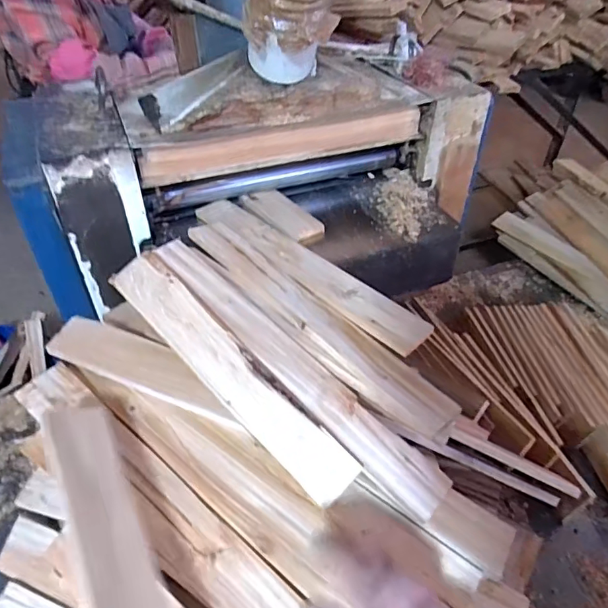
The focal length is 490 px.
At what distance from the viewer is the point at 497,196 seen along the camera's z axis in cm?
229.8

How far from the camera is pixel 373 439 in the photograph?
1.938 ft

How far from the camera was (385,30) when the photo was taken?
1206 millimetres

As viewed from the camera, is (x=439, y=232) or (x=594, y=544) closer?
(x=594, y=544)

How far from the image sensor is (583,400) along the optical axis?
0.84 m

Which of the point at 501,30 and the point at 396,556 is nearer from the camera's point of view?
the point at 396,556

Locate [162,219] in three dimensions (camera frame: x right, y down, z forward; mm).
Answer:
(-266, -158, 911)

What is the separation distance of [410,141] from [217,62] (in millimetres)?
397

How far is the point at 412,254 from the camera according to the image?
2.877 ft

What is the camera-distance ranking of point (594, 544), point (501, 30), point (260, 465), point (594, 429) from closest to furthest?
point (260, 465), point (594, 544), point (594, 429), point (501, 30)

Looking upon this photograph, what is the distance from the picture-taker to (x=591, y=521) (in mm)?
747

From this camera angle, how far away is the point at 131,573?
443mm

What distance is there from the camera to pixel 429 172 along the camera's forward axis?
988 millimetres

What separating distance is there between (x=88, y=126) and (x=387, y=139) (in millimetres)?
535

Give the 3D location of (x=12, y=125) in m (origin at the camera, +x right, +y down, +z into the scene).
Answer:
(-0.504, -0.309, 0.840)

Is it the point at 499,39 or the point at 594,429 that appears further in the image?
the point at 499,39

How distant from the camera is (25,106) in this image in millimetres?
861

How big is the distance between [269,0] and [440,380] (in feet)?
2.12

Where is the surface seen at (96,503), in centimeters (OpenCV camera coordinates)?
(-20.3, 19.5, 47.6)

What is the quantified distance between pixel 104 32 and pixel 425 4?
2.845ft

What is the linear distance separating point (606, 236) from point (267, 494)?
107.1cm

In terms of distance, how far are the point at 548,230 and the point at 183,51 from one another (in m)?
0.94

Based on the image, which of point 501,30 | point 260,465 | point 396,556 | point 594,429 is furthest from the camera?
point 501,30
